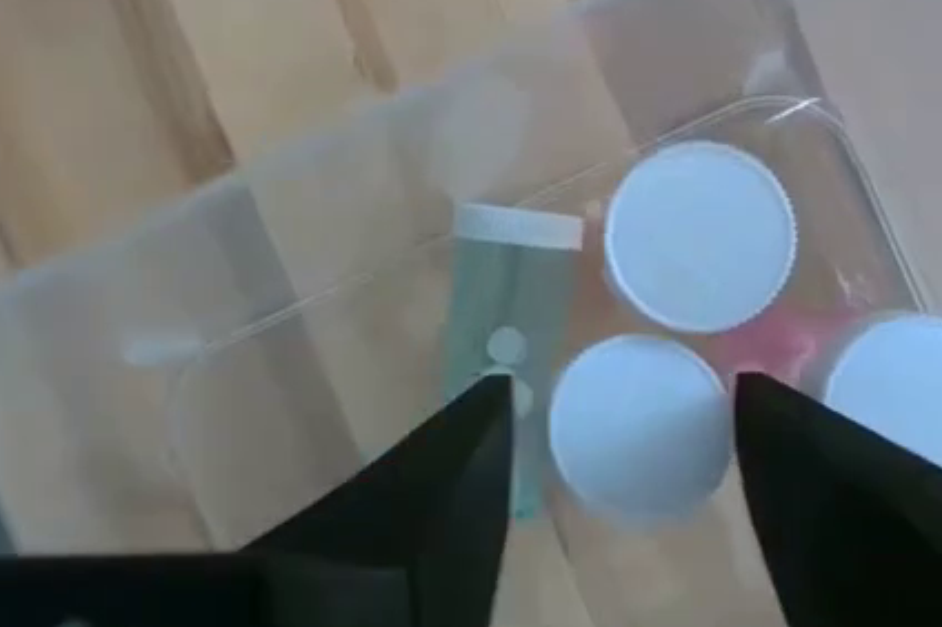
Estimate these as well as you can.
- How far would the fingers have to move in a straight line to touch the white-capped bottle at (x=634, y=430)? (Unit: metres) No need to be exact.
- 0.01 meters
